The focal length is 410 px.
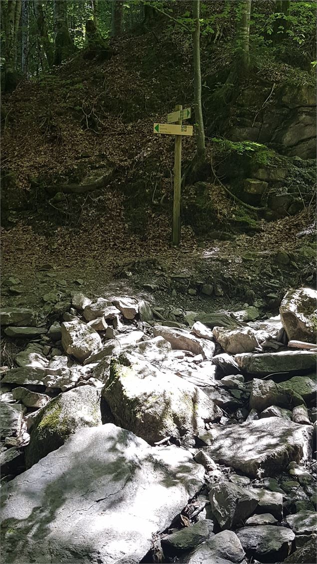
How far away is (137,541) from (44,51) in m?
20.6

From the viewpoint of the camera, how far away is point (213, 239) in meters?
8.73

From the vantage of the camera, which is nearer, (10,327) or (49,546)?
(49,546)

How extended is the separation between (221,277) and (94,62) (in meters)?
10.8

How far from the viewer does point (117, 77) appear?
12.7 metres

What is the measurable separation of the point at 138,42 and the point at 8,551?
15615 millimetres

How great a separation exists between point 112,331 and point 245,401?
1.98 m

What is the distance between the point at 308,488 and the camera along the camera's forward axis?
300cm

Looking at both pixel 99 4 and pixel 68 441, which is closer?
pixel 68 441

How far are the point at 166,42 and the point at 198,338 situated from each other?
1181 cm

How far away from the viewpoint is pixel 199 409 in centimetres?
388

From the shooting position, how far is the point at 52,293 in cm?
654

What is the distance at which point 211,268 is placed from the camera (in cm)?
749

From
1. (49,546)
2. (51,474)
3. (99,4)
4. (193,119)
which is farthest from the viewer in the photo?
(99,4)

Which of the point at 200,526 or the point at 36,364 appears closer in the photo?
the point at 200,526

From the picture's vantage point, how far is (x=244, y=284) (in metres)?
7.20

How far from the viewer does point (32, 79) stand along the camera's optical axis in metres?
14.9

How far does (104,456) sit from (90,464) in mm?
119

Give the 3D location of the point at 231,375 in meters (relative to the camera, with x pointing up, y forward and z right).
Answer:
(-1.06, 4.61, 0.84)

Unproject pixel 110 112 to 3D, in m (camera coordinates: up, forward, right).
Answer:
(4.91, 11.74, -1.39)

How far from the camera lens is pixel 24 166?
10492mm

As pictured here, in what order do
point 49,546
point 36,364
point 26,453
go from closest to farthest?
point 49,546, point 26,453, point 36,364

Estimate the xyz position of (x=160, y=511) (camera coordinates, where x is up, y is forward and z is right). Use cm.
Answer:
(-152, 267, 1)
